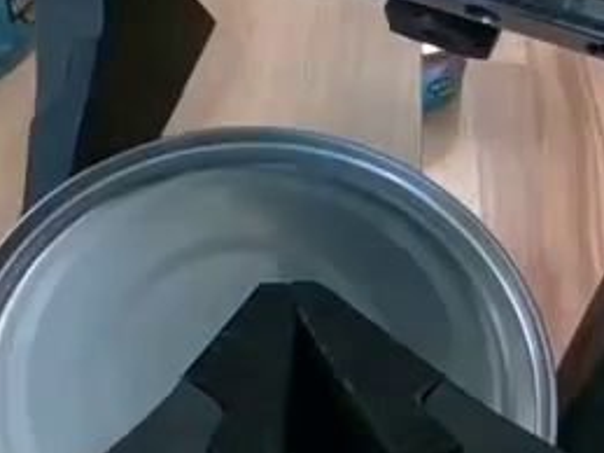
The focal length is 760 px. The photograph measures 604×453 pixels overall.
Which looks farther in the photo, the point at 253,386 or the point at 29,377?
the point at 29,377

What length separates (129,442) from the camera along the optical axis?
0.061 m

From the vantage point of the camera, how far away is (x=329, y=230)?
12.5 cm

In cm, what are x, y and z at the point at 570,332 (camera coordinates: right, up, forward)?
(10.6, -4.2, 31.7)

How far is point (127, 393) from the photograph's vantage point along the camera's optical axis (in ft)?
0.363

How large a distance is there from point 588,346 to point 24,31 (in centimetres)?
16.3

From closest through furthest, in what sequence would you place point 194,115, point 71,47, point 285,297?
point 285,297 → point 71,47 → point 194,115

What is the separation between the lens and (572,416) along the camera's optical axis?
11.5cm

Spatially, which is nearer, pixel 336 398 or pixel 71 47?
pixel 336 398

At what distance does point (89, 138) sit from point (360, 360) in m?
0.077

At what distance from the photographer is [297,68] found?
0.199m

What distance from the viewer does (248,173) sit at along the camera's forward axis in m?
0.129

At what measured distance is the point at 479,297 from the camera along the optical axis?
0.120 metres

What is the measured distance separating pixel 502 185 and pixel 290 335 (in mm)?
300

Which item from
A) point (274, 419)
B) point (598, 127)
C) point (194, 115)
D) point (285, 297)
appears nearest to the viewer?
point (274, 419)

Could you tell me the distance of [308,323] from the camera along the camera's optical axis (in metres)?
0.090

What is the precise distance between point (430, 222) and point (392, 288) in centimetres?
1.3

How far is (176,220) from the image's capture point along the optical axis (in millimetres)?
125

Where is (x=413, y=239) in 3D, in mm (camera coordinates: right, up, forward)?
(18, -2, 124)

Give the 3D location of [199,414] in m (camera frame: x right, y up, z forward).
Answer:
(-0.009, -0.016, 0.066)

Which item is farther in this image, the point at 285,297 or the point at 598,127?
the point at 598,127

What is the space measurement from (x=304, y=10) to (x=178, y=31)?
7.2 cm

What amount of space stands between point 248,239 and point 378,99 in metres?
0.080
